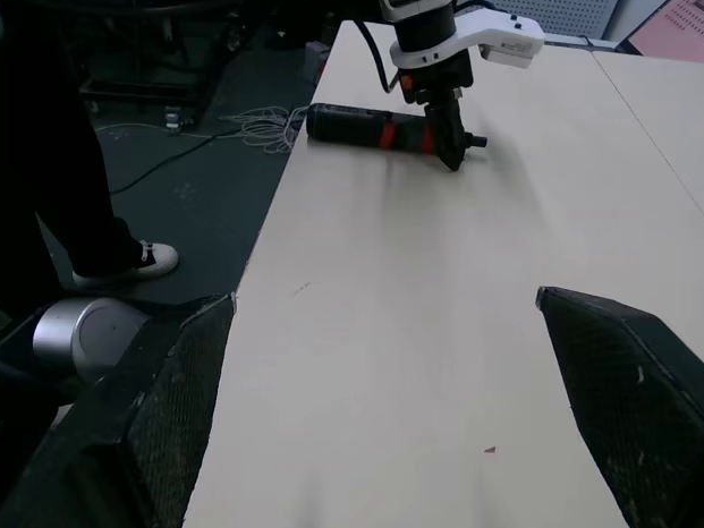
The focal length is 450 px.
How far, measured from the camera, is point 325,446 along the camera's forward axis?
235mm

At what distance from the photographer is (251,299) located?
0.297 m

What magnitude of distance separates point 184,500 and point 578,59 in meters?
0.729

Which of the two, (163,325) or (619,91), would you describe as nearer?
(163,325)

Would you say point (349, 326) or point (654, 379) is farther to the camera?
point (349, 326)

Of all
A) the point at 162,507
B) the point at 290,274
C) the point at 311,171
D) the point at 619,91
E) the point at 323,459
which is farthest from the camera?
the point at 619,91

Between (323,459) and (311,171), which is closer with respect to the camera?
(323,459)

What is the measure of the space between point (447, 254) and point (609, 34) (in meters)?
1.173

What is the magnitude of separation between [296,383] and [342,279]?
3.38 inches

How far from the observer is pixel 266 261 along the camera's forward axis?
0.322 metres

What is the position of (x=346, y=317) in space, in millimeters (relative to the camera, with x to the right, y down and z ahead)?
(-4, 35, 292)

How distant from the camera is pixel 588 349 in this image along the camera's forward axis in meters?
0.083

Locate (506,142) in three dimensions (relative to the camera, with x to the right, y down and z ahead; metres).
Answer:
(0.157, -0.125, 0.459)

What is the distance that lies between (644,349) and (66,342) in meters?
0.406

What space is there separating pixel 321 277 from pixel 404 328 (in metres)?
0.069

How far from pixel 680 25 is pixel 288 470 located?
1.101 meters

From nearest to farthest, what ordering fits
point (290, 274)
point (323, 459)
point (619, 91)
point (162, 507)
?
1. point (162, 507)
2. point (323, 459)
3. point (290, 274)
4. point (619, 91)

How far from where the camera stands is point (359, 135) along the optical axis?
0.424m

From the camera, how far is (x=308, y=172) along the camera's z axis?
39.9cm

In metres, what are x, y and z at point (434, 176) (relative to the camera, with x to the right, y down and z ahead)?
(0.075, -0.080, 0.410)

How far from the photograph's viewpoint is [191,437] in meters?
0.074

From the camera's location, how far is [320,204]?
37.1 centimetres

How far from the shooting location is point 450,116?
387 millimetres
